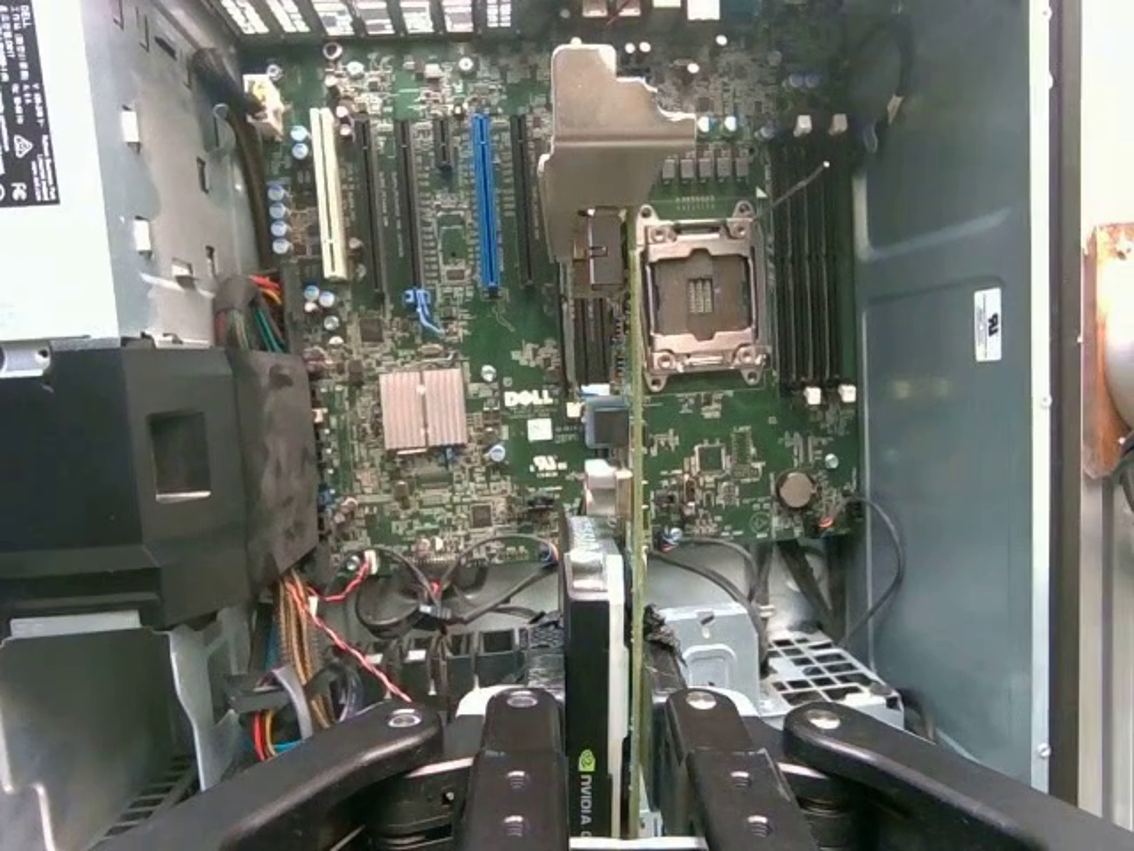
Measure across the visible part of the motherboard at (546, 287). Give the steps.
Real size ≈ 30.7 cm
Endpoints: (290, 302), (847, 271)
Apparent size = √((847 − 290)² + (302 − 271)²) = 558 px
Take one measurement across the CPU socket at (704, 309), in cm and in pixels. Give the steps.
Real size ≈ 8.3 cm
Endpoints: (699, 220), (708, 371)
Apparent size = √((708 − 699)² + (371 − 220)²) = 151 px
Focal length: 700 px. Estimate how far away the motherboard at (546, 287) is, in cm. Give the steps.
Depth = focal length × real size ÷ apparent size = 700 × 30.7 ÷ 558 = 38.5 cm
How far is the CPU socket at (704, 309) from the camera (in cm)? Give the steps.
Depth = focal length × real size ÷ apparent size = 700 × 8.3 ÷ 151 = 38.5 cm
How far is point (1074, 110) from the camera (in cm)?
24.7
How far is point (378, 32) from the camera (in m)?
0.358
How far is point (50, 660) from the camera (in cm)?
27.3
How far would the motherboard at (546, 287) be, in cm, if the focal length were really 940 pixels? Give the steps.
Depth = focal length × real size ÷ apparent size = 940 × 30.7 ÷ 558 = 51.7 cm
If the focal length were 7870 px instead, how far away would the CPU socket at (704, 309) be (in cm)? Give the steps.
Depth = focal length × real size ÷ apparent size = 7870 × 8.3 ÷ 151 = 432.6 cm
